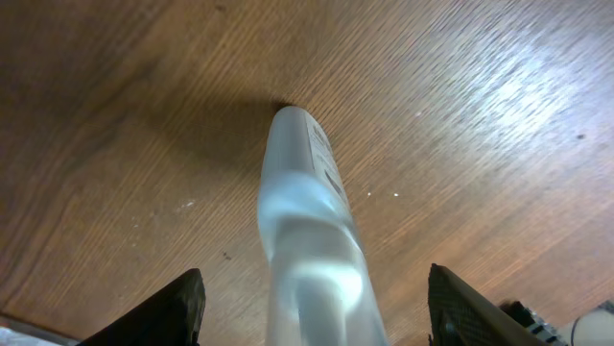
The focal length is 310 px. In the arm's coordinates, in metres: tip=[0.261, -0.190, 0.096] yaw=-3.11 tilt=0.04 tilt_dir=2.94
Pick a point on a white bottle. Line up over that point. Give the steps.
White bottle: at (303, 264)
Where the gripper would land: (297, 155)
Gap right in the picture ≈ 0.000 m
Gap up in the picture ≈ 0.012 m (measured in the arm's xy plane; from this camera angle, the point appears below the landing spot)
Picture right, in the arm's axes = (cos(yaw), sin(yaw)) = (cos(-3.11), sin(-3.11)) = (-1.000, -0.032)
Picture up, in the arm's axes = (-sin(yaw), cos(yaw)) = (0.032, -1.000)
Move = gap right × picture right + gap up × picture up = 0.000 × (-1.000, -0.032) + 0.012 × (0.032, -1.000) = (0.000, -0.012) m
New position = tip + move = (0.261, -0.190) + (0.000, -0.012) = (0.261, -0.202) m
Length of the move = √(0.000² + (-0.012)²) = 0.012 m
Already lined up (within 0.02 m)? 0.012 < 0.02, so yes
